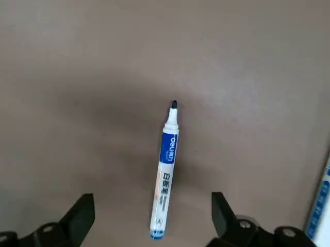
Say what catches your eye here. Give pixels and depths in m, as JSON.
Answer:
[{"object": "marker", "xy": [165, 174], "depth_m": 0.188}]

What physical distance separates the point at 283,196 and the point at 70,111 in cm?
22.3

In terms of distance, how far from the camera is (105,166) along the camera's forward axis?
7.90 inches

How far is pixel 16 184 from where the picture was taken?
210mm

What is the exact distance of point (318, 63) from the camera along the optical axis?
17.5 cm

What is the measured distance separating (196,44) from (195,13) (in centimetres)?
2.6

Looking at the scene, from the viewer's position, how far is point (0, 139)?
20.4 centimetres

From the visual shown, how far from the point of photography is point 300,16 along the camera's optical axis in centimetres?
17.2

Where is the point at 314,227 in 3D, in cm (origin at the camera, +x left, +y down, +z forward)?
(-14.1, 9.8, 18.8)

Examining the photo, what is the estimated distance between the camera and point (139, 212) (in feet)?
0.671

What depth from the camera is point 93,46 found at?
0.612 feet

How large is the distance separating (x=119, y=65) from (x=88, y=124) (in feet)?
0.212

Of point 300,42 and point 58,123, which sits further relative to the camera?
point 58,123

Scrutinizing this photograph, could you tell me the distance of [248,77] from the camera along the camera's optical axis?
181 millimetres

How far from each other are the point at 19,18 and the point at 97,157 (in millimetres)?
151

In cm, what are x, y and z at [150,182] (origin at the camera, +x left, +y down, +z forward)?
(1.5, 5.8, 20.0)

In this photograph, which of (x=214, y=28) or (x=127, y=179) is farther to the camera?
(x=127, y=179)
